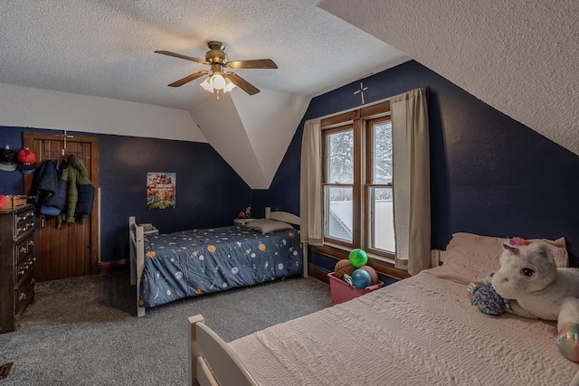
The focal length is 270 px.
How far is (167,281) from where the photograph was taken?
2.80 m

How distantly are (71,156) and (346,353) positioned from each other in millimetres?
4165

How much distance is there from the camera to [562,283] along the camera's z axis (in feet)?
4.41

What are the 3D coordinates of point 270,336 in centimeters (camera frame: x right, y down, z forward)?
(-8, 64, 123)

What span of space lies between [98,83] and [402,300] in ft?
12.4

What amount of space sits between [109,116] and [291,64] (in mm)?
2814

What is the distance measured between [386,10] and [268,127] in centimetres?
256

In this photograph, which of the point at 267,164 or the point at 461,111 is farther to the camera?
the point at 267,164

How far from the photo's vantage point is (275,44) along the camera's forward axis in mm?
2250

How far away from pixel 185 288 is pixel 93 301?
3.37 ft

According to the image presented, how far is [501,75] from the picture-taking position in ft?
4.24

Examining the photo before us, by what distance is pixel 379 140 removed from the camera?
2.94 m

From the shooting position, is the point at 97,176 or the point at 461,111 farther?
the point at 97,176

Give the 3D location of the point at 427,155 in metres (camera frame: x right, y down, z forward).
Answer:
(1.16, -0.31, 2.31)

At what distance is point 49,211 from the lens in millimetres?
3434

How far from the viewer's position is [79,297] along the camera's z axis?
3049mm

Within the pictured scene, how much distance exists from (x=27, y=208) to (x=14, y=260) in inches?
23.3

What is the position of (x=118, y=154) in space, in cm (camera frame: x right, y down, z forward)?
(-248, -57, 399)

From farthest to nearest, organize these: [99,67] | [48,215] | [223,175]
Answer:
[223,175] → [48,215] → [99,67]

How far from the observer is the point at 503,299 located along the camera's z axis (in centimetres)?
144

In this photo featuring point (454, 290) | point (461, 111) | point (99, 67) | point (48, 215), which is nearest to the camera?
point (454, 290)

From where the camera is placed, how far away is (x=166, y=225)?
14.4 ft

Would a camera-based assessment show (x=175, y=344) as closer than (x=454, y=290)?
No
